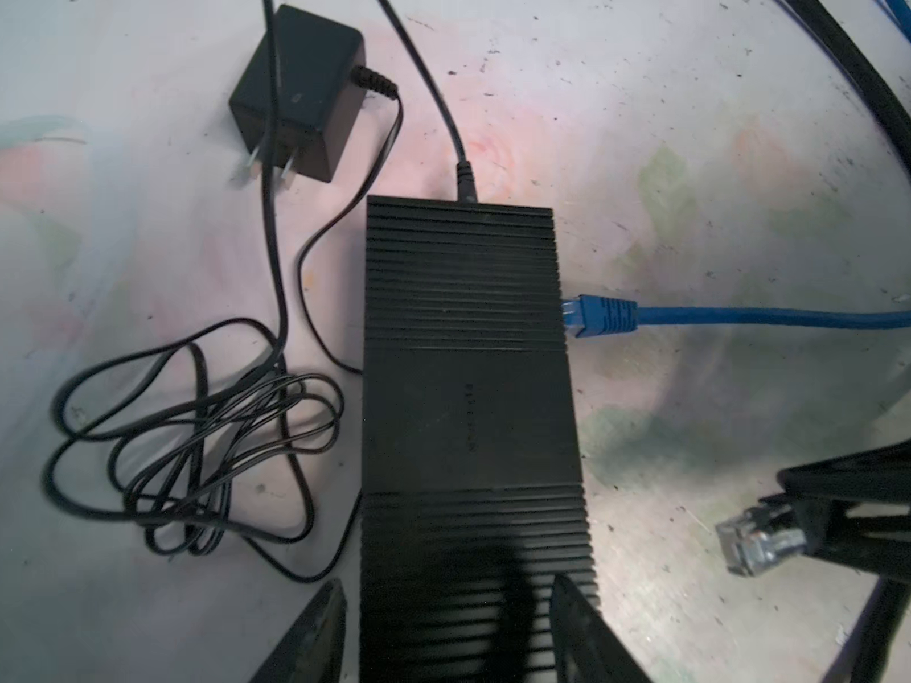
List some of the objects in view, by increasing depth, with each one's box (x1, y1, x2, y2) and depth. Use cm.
- black network switch: [360, 196, 596, 681], 10.8 cm
- thin black cable: [41, 0, 360, 583], 12.1 cm
- black power adapter: [229, 5, 366, 182], 13.8 cm
- thin black cable: [379, 0, 478, 203], 14.6 cm

